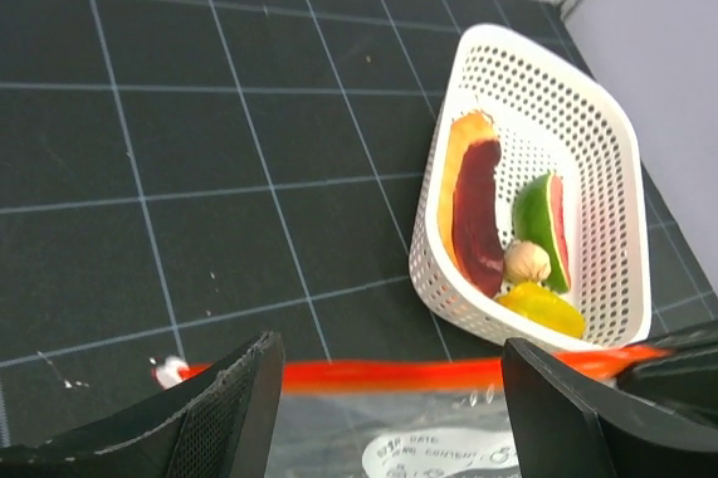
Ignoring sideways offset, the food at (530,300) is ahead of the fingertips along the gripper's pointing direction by 193 millimeters.
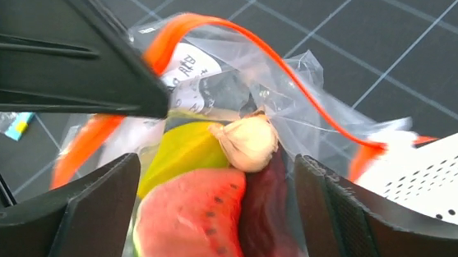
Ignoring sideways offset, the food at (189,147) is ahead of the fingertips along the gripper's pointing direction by 74 millimeters.
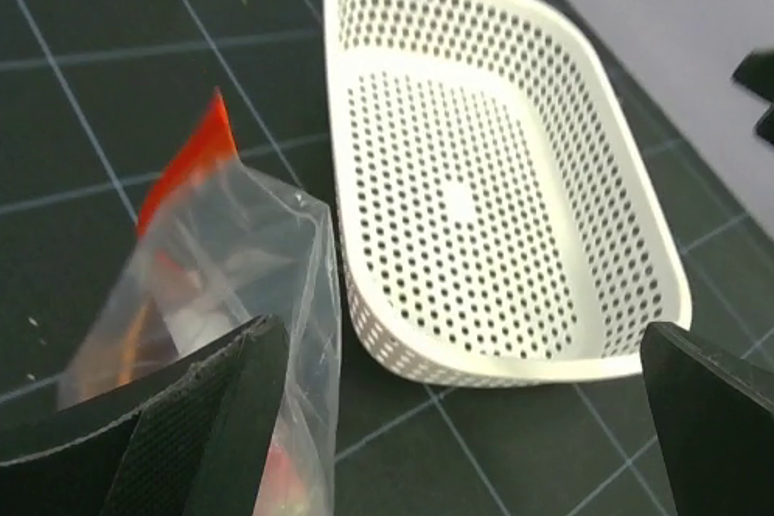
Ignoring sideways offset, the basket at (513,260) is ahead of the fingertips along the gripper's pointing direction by 224 millimeters.
